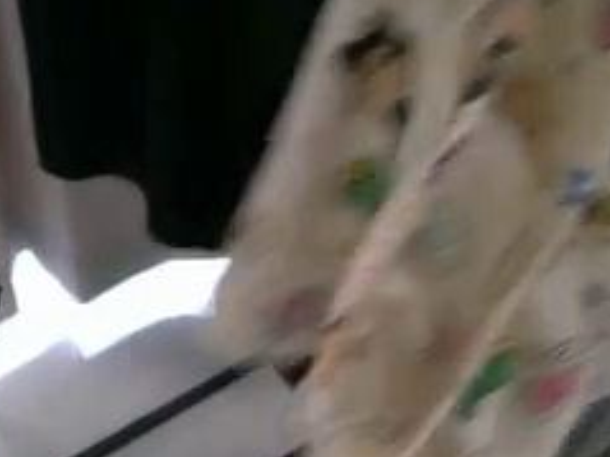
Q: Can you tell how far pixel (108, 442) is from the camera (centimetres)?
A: Around 95.0 cm.
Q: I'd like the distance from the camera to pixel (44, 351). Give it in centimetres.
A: It's 102.0 cm away.
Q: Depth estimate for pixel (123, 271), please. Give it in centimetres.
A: Its depth is about 109.4 cm.
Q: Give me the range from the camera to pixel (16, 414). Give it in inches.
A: About 37.5 in from the camera.
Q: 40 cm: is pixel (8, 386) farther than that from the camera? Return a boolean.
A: true
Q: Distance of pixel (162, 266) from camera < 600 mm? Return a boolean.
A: false
